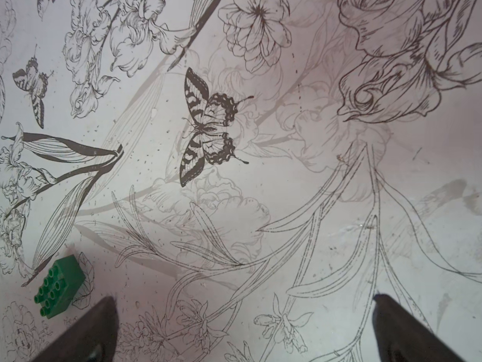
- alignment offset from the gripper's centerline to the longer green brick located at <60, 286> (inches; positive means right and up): (-8, -6)
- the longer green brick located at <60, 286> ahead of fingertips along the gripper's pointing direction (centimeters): 13
